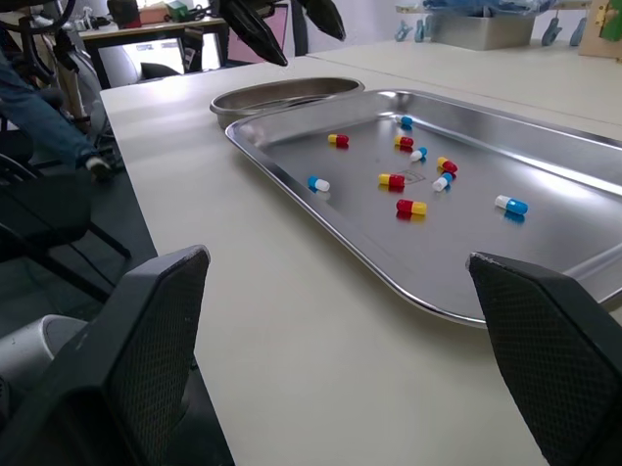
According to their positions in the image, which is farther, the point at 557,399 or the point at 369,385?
the point at 369,385

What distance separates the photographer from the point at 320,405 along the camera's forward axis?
0.443 ft

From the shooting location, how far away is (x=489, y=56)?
64.5 cm

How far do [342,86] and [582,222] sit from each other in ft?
1.10

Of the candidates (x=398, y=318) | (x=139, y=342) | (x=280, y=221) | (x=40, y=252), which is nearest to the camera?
(x=139, y=342)

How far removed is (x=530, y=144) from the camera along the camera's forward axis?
0.939ft

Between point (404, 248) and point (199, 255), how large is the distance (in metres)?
0.14

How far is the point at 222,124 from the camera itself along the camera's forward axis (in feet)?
1.37

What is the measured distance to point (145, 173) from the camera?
335mm

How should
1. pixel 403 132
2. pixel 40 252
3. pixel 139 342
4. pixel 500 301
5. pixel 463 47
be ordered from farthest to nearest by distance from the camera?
pixel 40 252 > pixel 463 47 > pixel 403 132 > pixel 500 301 > pixel 139 342

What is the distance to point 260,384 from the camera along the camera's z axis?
0.476 ft

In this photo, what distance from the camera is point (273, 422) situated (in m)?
0.13

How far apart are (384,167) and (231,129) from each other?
137mm

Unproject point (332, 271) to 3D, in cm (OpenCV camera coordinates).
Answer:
(1.1, 2.0, 19.8)

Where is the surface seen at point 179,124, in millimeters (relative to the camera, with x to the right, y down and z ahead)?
(-157, -129, 453)

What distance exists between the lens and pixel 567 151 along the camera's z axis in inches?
10.33

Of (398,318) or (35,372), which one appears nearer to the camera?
(398,318)

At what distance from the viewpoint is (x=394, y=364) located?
146mm

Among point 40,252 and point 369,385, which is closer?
point 369,385

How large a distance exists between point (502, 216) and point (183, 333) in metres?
0.21

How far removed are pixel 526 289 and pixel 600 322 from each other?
0.047ft

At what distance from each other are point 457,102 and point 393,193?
0.489 feet

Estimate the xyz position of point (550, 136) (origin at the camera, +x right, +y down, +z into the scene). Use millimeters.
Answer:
(173, -70, 272)
